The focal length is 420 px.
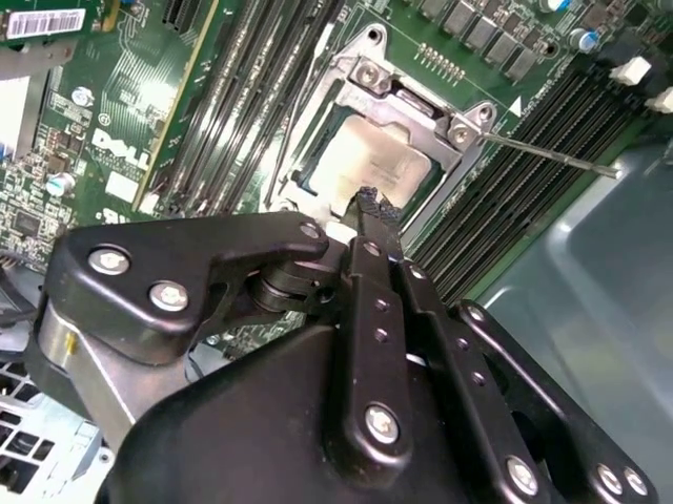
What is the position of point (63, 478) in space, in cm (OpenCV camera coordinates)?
(-14.1, 11.9, 21.4)

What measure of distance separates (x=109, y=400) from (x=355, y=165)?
137 millimetres

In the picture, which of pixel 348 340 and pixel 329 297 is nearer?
pixel 348 340

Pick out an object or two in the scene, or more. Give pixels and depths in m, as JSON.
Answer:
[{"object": "cpu cover", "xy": [415, 104], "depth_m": 0.168}]

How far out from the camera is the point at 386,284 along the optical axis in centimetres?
10.7

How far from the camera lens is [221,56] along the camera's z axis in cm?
16.2

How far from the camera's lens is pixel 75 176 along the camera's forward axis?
0.194 m

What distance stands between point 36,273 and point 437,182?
0.772 feet

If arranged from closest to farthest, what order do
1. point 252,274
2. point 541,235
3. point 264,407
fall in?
point 264,407 → point 252,274 → point 541,235

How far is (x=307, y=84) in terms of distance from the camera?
16.9cm

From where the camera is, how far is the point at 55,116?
0.588 feet

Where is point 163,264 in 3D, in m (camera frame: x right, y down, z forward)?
(-0.031, 0.003, 0.076)

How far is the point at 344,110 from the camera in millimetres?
172

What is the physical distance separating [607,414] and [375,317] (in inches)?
4.17

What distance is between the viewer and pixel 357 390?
6.6cm

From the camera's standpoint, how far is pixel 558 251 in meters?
0.193

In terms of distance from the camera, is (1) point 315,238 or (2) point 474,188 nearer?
(1) point 315,238

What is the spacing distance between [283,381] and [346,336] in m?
0.016
